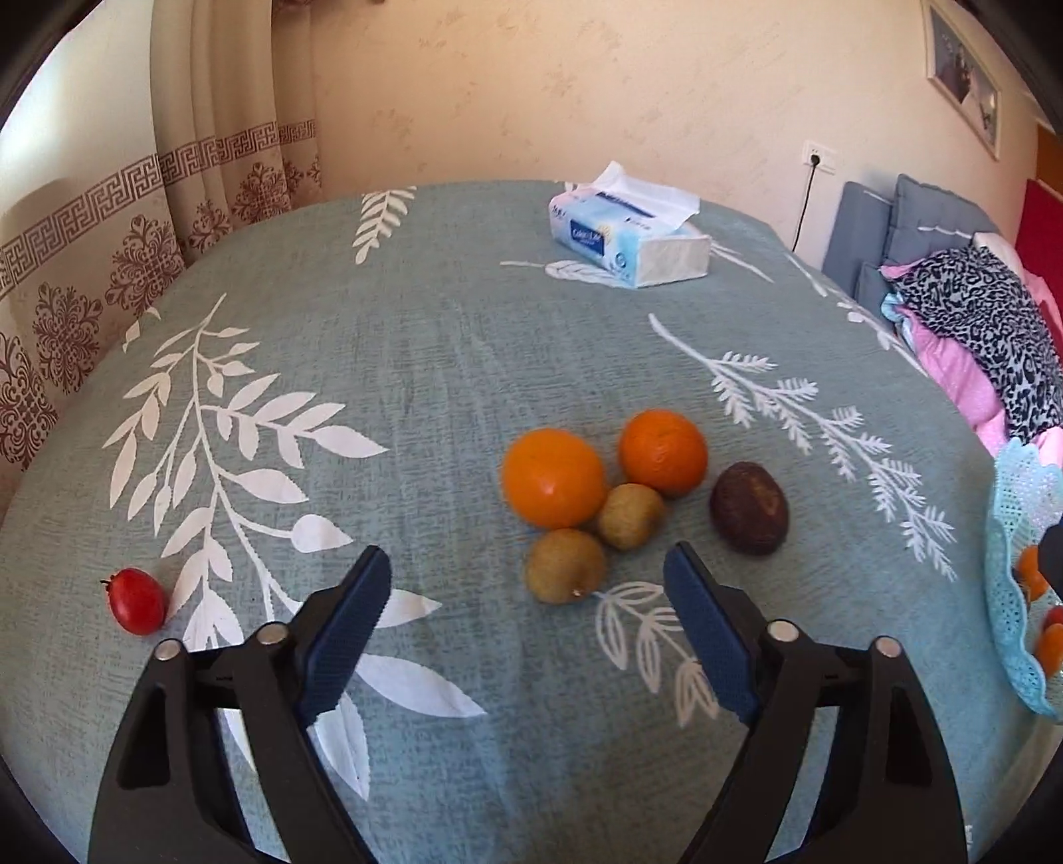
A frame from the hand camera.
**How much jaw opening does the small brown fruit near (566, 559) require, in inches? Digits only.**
1.1

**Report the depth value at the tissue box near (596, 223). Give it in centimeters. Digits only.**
29.6

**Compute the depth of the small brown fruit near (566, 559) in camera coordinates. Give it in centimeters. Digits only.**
12.7

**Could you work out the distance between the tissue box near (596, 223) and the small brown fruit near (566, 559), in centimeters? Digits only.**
27.5

